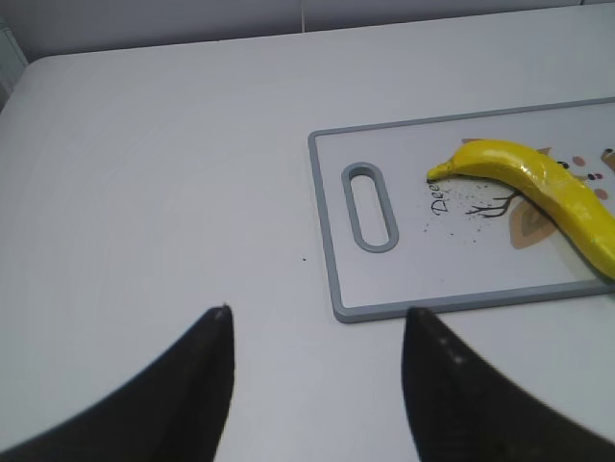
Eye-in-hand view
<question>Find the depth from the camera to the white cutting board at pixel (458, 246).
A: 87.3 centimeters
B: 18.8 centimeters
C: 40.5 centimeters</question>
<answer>C</answer>
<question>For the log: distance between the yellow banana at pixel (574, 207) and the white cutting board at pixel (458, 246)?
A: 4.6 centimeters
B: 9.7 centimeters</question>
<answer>B</answer>
